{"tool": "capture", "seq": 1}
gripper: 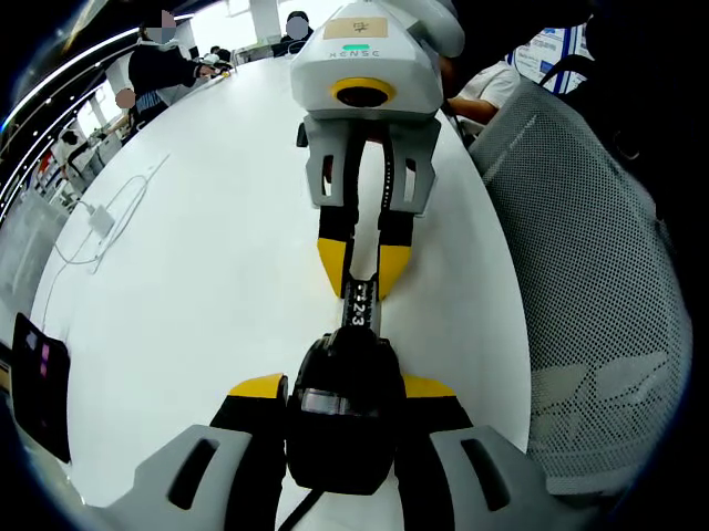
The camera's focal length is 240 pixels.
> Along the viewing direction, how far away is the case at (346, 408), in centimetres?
7.2 centimetres
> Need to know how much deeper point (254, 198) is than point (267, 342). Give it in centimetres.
8.3 centimetres
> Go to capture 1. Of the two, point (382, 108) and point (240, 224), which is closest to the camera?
point (382, 108)
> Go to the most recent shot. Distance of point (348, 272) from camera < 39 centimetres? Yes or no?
yes
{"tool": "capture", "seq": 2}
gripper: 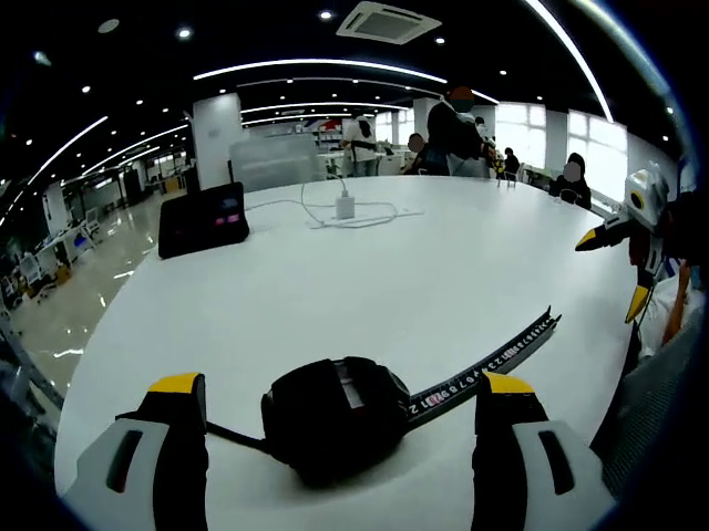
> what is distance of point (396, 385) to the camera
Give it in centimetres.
11.6 centimetres
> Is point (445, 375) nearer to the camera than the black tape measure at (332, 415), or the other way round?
the black tape measure at (332, 415)
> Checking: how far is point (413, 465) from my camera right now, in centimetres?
12.2 centimetres
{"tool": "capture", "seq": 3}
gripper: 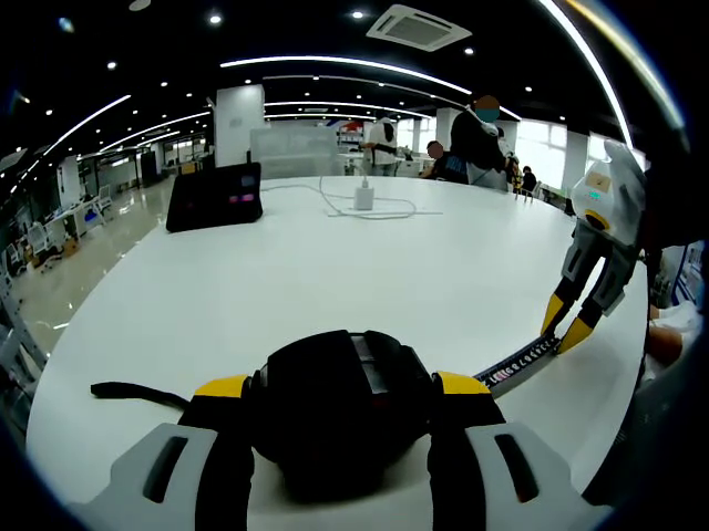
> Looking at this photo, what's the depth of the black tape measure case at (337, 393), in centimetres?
7.2 centimetres
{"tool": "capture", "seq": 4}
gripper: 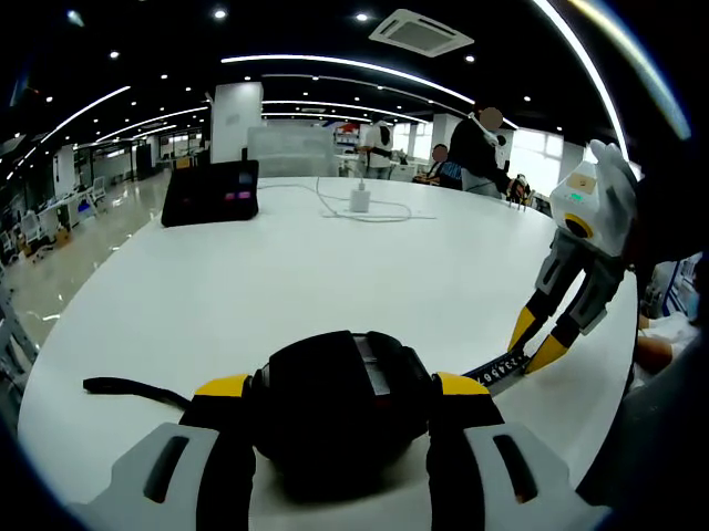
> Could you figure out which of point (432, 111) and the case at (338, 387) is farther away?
point (432, 111)
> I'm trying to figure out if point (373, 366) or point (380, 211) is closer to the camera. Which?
point (373, 366)
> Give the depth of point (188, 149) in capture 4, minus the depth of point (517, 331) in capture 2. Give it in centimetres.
358.2 centimetres
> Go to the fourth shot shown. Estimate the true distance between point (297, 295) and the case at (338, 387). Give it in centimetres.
18.5 centimetres
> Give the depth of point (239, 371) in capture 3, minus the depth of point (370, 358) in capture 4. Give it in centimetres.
7.4 centimetres
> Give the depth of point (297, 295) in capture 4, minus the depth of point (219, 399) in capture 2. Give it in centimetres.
8.7 centimetres
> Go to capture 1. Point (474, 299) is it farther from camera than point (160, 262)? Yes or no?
no
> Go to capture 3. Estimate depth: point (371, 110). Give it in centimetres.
514.7 centimetres
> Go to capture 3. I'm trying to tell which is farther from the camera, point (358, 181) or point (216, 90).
point (216, 90)
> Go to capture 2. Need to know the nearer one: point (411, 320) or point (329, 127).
point (411, 320)
